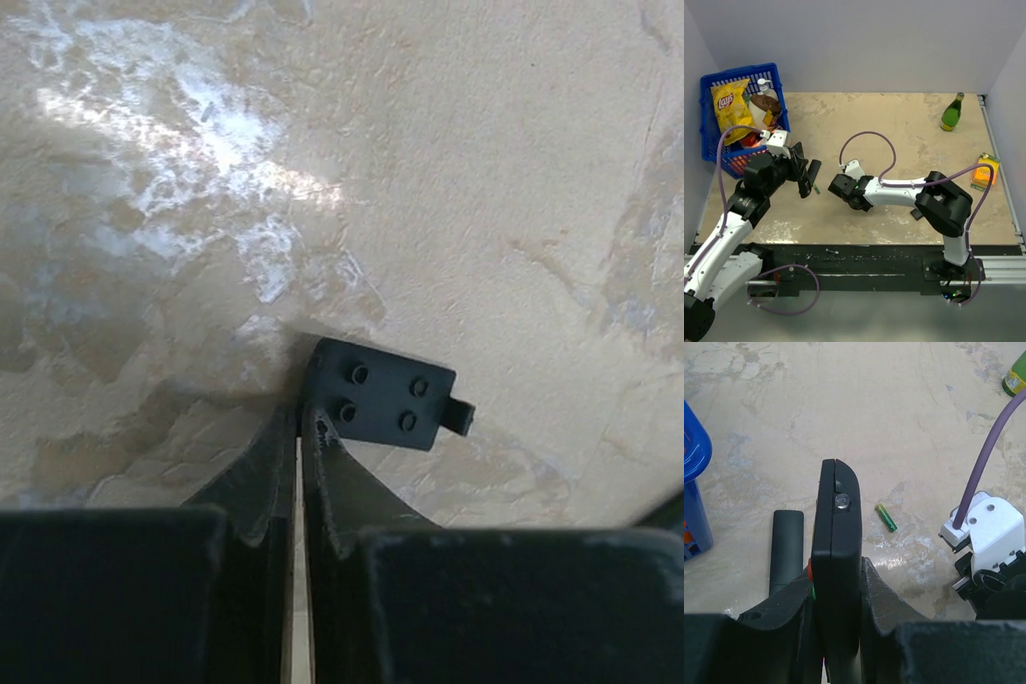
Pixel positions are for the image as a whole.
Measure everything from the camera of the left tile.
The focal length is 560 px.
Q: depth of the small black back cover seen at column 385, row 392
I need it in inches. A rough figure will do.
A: Around 6 in.
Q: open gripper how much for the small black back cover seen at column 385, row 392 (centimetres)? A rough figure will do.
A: Around 3 cm.
